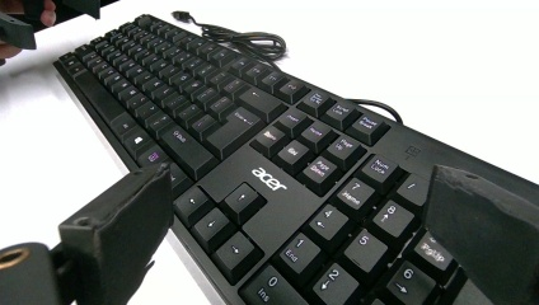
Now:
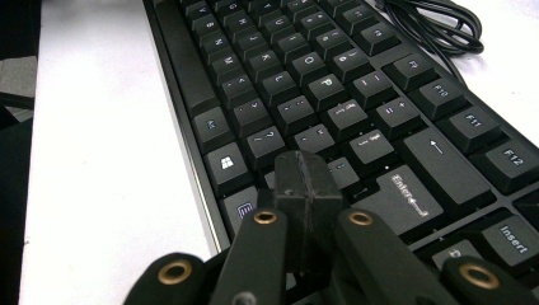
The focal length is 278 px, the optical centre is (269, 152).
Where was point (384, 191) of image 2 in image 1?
[231, 121]
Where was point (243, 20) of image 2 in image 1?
[139, 70]
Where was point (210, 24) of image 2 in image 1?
[117, 77]
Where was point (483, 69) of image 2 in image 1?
[292, 61]
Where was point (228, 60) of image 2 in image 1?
[132, 92]
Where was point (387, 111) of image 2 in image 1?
[230, 87]
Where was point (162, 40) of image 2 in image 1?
[83, 95]
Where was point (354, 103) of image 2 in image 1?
[211, 89]
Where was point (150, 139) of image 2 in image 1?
[84, 154]
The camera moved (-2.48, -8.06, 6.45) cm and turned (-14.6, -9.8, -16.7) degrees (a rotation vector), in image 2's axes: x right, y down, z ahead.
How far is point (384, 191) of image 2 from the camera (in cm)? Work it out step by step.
Match in image 1: (231, 121)
Lens distortion: small
Without the rotation = (231, 121) rotated by (14.6, 9.8, 16.7) degrees = (299, 43)
Disparity in y = 43 − 191 = -148 px
Pixels from centre = 43 − 152 = -109 px
Depth = (focal length × move down − pixels from centre × move ahead) ÷ disparity = (278 × (-8.06) − (-109) × 6.45) ÷ (-148) = (-2240.68 − (-703.05)) ÷ (-148) = -1537.63 ÷ (-148) = 10.4 cm
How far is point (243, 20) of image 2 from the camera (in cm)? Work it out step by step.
Match in image 1: (139, 70)
Lens distortion: small
Without the rotation = (139, 70) rotated by (14.6, 9.8, 16.7) degrees = (221, -38)
Disparity in y = -38 − 20 = -58 px
Pixels from centre = -38 − 152 = -190 px
Depth = (focal length × move down − pixels from centre × move ahead) ÷ disparity = (278 × (-8.06) − (-190) × 6.45) ÷ (-58) = (-2240.68 − (-1225.5)) ÷ (-58) = -1015.18 ÷ (-58) = 17.5 cm
